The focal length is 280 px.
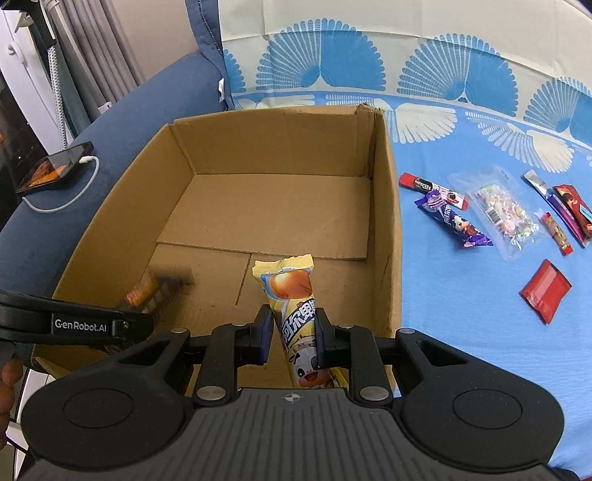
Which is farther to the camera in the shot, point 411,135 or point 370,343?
point 411,135

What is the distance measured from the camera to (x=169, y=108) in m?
0.38

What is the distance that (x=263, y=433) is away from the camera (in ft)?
0.14

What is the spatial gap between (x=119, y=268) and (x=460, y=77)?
2.063 feet

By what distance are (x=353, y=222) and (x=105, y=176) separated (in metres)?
0.30

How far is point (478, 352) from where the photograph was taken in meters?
0.21

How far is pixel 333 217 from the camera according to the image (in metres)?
0.30

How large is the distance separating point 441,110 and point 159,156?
0.49 metres

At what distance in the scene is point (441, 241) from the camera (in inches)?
11.49

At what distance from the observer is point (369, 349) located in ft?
0.26

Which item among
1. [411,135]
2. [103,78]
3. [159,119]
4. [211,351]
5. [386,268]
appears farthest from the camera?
[103,78]

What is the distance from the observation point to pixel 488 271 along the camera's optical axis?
0.846 feet

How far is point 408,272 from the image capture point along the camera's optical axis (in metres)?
0.28

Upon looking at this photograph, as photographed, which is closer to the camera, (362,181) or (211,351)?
(211,351)

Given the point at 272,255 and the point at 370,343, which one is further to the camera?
the point at 272,255

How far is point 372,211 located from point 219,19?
0.49m

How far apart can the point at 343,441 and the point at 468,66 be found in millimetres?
590

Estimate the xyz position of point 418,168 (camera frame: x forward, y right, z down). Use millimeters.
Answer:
(365, 180, -116)

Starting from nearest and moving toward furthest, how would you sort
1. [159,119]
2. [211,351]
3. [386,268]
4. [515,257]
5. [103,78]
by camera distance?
1. [211,351]
2. [386,268]
3. [515,257]
4. [159,119]
5. [103,78]

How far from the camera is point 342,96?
1.613 feet

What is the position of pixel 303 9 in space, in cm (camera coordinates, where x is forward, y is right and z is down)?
(37.4, 1.6, -44.3)

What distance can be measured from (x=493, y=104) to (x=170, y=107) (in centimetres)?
60.4

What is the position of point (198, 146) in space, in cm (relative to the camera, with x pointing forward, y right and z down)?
(34.6, -13.2, -13.8)
